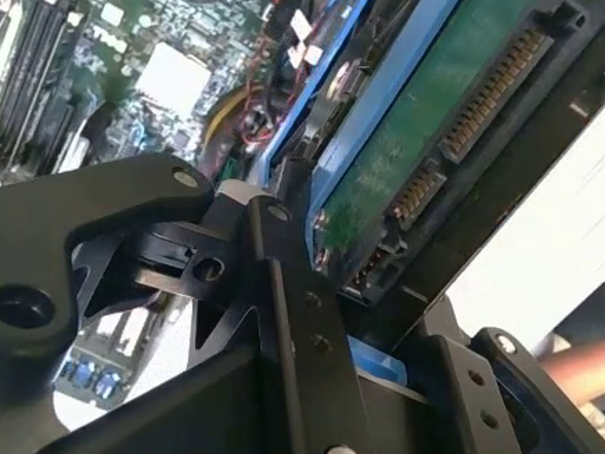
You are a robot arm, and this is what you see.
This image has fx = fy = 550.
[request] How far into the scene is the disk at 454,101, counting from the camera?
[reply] 9.9 centimeters
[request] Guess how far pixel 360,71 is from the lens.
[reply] 14.6 centimeters
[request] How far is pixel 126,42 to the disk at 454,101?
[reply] 38.3 centimeters
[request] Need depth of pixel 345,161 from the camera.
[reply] 12.7 centimeters
